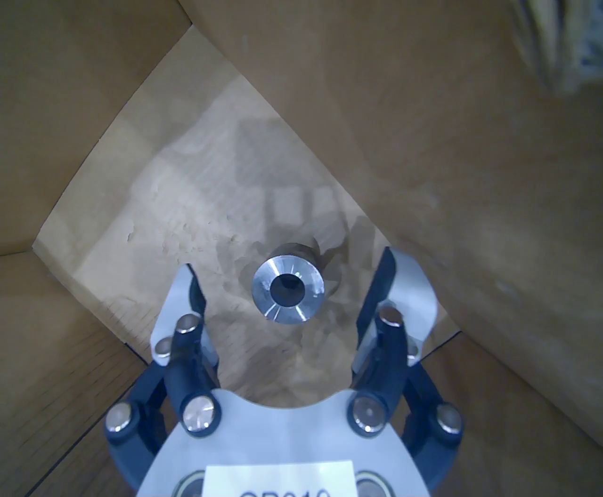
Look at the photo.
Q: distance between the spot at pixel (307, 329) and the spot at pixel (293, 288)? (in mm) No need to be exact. about 73 mm
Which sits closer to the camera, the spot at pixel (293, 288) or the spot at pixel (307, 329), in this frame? the spot at pixel (293, 288)
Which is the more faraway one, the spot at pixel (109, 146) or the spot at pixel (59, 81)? the spot at pixel (109, 146)
